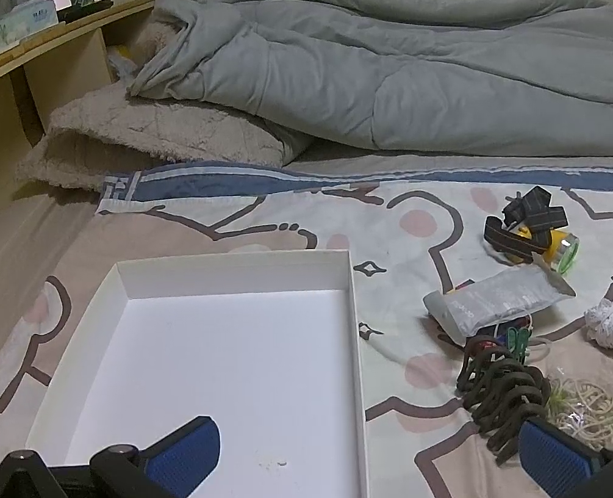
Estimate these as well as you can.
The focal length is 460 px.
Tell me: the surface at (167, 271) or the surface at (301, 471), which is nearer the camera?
The surface at (301, 471) is nearer the lens.
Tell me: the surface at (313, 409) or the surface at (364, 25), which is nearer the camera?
The surface at (313, 409) is nearer the lens.
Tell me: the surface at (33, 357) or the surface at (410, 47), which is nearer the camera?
The surface at (33, 357) is nearer the lens.
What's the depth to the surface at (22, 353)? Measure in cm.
I'd estimate 42.7 cm.
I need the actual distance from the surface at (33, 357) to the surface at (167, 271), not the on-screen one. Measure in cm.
It comes to 18.3 cm.
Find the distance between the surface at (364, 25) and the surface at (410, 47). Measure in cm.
I'd say 10.8 cm.
